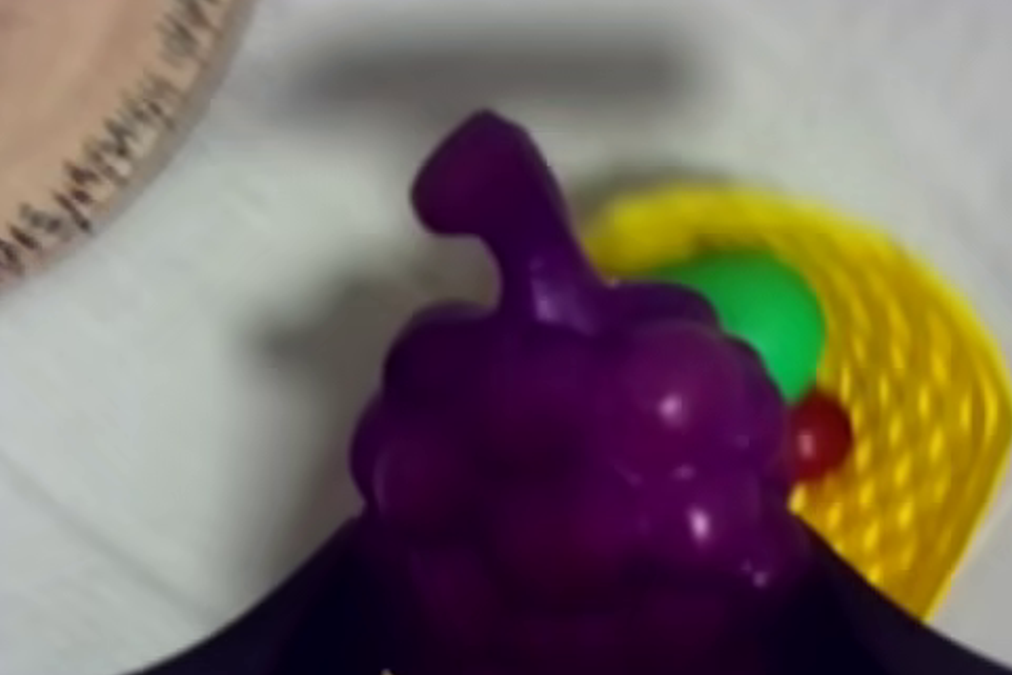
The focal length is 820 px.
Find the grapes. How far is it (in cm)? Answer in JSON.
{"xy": [579, 459], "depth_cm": 10.0}
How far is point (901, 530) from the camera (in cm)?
29.9
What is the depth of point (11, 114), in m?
0.256
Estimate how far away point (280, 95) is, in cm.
28.4
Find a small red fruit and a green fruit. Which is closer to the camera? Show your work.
Small red fruit: at (819, 436), depth ~ 31.4 cm
Green fruit: at (766, 310), depth ~ 27.8 cm
Depths: 27.8 < 31.4
Closer to the camera: green fruit
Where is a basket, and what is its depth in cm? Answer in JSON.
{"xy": [935, 417], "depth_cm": 29.9}
